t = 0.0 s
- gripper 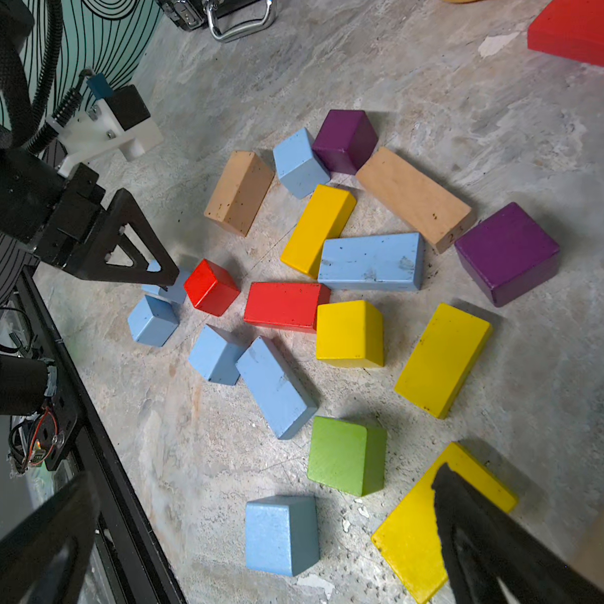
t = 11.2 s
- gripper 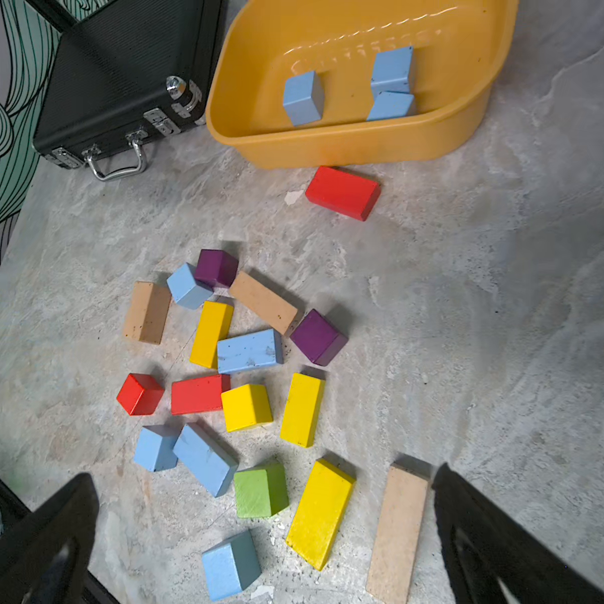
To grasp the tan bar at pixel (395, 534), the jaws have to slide right.
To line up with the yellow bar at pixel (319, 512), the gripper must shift right.
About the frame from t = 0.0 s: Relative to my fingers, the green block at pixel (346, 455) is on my right.
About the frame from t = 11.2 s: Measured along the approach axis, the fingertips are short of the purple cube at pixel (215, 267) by 24.4 centimetres.
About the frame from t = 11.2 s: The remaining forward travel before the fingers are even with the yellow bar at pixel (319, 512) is 9.2 centimetres.
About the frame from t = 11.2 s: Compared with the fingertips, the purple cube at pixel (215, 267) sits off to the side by 4.2 centimetres to the left.
